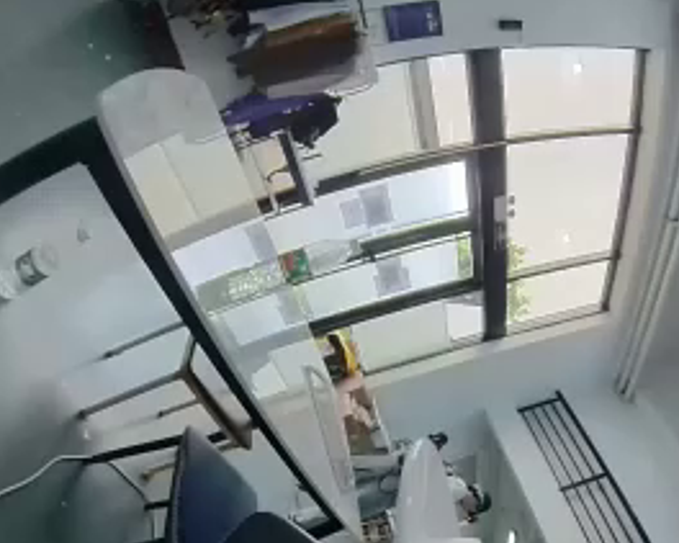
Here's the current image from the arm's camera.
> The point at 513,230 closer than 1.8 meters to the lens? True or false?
false
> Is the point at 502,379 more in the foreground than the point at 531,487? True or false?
false
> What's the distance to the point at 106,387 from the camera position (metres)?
It's 1.23 meters away.
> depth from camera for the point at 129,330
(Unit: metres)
That's 1.50 meters.
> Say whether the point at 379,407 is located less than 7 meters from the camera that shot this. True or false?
true
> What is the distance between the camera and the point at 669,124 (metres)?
Roughly 3.52 meters from the viewpoint.
